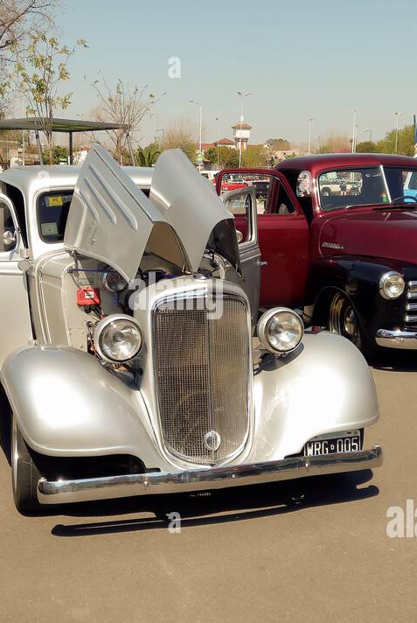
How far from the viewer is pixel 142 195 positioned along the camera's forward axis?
192 inches

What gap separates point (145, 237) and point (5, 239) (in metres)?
2.16

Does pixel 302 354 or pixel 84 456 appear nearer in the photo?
pixel 84 456

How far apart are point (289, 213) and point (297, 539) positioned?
5.13 m

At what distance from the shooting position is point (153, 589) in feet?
12.3

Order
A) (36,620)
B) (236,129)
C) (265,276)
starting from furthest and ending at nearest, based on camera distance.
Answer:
(236,129)
(265,276)
(36,620)

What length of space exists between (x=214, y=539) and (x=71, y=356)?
119cm

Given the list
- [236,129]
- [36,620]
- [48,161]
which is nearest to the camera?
[36,620]

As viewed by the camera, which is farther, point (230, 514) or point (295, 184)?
point (295, 184)

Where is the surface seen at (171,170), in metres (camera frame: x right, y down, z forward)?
(-0.23, -0.88, 5.38)

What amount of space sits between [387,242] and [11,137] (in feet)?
178

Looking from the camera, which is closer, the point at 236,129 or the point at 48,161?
the point at 48,161

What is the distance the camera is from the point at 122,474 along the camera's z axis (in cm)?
425

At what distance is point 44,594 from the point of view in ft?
12.1

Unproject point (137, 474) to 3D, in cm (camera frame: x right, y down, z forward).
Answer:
(-35, 79, 413)

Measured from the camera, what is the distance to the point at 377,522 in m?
4.48

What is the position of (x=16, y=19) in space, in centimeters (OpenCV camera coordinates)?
(-742, -1123, 3299)

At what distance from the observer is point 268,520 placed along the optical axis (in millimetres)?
4489

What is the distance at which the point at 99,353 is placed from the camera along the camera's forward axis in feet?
14.2

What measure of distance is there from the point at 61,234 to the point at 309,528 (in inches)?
110

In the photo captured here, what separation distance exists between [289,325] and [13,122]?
27.7 m

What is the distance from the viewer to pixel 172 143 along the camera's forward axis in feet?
170

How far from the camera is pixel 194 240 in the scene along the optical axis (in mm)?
4757
